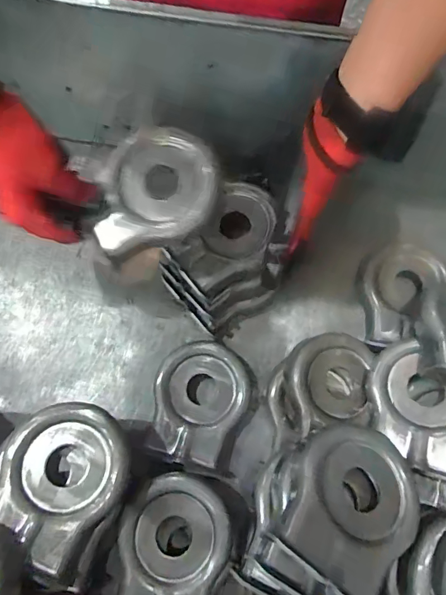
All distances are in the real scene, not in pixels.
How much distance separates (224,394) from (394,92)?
0.299m

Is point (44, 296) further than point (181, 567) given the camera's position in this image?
Yes

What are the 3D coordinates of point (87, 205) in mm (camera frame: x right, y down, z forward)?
(-106, -72, 333)

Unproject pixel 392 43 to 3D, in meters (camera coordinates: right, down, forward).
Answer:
(0.108, -0.161, 0.269)

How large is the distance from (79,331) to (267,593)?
30.4cm

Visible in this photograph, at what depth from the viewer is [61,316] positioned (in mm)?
470

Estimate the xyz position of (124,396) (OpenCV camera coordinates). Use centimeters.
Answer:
(-10.4, 10.4, 44.7)

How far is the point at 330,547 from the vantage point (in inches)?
11.32

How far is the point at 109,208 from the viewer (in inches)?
13.48

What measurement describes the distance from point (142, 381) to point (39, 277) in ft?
0.551

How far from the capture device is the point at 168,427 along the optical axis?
0.417 meters

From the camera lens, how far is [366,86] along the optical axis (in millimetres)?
289

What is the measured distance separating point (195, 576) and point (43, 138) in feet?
1.175

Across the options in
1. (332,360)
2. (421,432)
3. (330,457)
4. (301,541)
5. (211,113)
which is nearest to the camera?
(301,541)

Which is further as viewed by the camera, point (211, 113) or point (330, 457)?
point (211, 113)

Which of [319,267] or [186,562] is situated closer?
[186,562]

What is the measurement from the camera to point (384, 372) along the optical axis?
1.319 ft

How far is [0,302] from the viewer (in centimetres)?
47.4

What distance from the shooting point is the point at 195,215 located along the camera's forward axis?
1.154ft

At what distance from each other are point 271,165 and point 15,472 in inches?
15.18

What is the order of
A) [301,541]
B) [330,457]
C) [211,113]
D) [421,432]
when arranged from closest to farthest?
[301,541], [330,457], [421,432], [211,113]

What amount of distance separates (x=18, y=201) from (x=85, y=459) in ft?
0.694

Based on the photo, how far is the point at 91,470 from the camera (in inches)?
13.66
